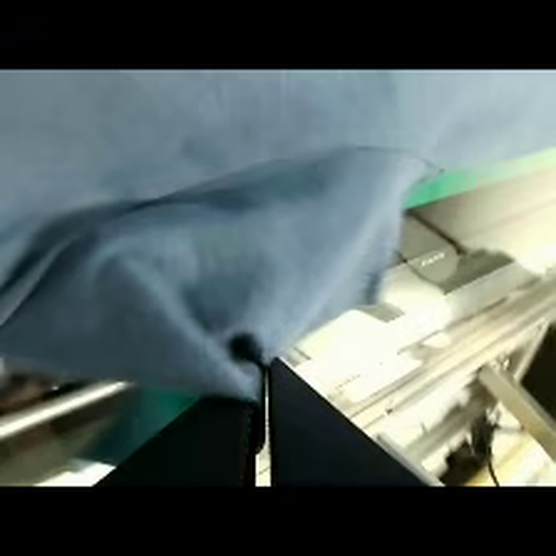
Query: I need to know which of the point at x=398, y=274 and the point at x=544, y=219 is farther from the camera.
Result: point at x=544, y=219
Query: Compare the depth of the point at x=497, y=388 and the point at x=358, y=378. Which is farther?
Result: point at x=497, y=388
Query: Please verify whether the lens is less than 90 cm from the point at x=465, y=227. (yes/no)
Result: Yes.
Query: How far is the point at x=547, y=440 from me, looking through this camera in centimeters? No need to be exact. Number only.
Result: 50
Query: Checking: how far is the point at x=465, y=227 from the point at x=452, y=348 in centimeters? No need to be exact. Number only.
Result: 13
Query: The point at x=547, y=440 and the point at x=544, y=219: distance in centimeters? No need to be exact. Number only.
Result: 20
